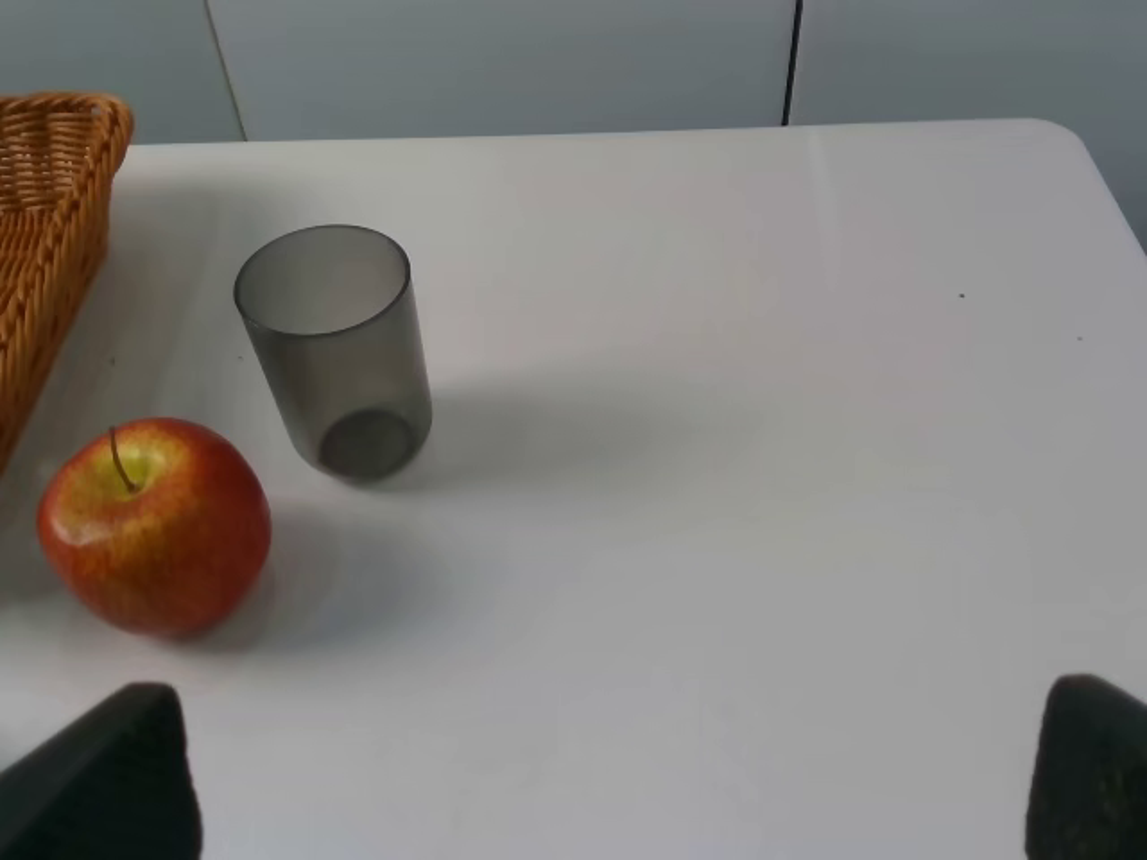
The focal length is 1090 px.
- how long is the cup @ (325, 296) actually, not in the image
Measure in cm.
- 11.0 cm
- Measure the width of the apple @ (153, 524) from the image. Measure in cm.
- 8.2 cm
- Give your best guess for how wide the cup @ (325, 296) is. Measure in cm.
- 6.4 cm
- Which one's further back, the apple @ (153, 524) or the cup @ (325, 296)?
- the cup
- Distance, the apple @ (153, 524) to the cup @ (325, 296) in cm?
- 13.5 cm
